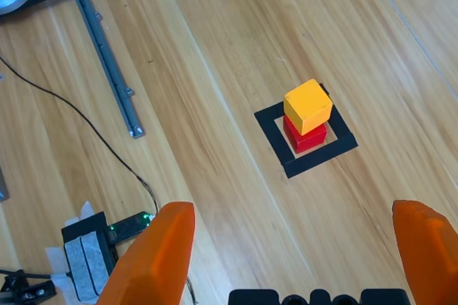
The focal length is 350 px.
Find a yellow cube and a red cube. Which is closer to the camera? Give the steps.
Yellow cube: pixel (307, 105), depth ≈ 38.2 cm
Red cube: pixel (314, 137), depth ≈ 43.0 cm
Comparison: 38.2 < 43.0
Answer: yellow cube
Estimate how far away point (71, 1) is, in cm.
51.1
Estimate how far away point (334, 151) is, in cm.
45.6
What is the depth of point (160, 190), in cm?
44.5
